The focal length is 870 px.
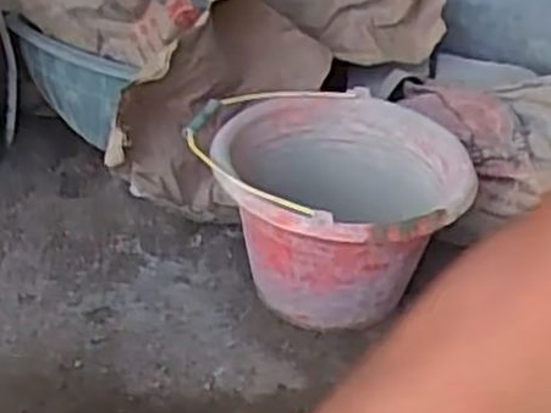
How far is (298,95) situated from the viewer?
106.4cm

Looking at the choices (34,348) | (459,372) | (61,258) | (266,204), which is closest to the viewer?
(459,372)

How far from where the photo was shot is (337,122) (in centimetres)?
108.4

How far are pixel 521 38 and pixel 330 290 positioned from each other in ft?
2.39

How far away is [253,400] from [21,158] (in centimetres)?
52.8

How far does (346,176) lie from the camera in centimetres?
111.2

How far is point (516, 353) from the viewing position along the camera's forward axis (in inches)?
11.97

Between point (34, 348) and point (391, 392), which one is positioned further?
point (34, 348)

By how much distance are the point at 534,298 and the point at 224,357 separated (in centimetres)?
70.0

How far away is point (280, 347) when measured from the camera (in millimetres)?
994

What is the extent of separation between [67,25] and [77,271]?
1.036ft

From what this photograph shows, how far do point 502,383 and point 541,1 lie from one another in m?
1.27

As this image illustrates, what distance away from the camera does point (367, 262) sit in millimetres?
921

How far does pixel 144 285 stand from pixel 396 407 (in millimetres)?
776

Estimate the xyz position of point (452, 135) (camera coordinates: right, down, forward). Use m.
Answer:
(0.211, -0.084, 1.044)

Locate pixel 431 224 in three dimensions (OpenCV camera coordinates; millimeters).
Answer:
(160, 18, 890)

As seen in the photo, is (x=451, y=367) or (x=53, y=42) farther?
(x=53, y=42)

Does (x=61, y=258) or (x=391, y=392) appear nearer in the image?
(x=391, y=392)

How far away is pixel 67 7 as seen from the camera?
1.10m

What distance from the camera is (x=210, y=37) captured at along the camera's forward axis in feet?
3.37

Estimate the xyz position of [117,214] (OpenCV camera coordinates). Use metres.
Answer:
(-0.205, 0.011, 1.141)

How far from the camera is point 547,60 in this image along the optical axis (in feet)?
4.93

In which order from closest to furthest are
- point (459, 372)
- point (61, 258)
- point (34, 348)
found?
point (459, 372) → point (34, 348) → point (61, 258)
